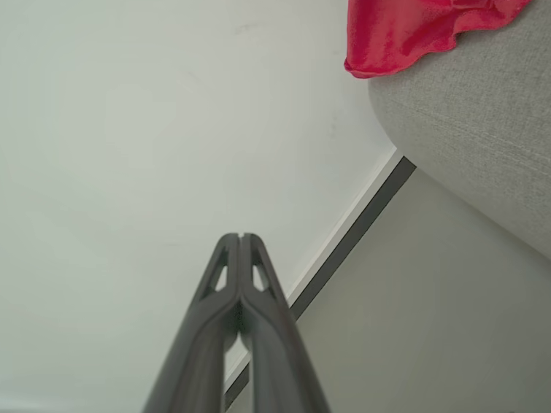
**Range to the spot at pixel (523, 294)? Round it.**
About 48 centimetres.

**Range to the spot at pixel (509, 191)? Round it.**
About 24 centimetres.

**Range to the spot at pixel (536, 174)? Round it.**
About 21 centimetres.

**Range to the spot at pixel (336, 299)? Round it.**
About 81 centimetres.

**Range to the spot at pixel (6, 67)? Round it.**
About 52 centimetres.

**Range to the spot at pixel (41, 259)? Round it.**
About 68 centimetres.

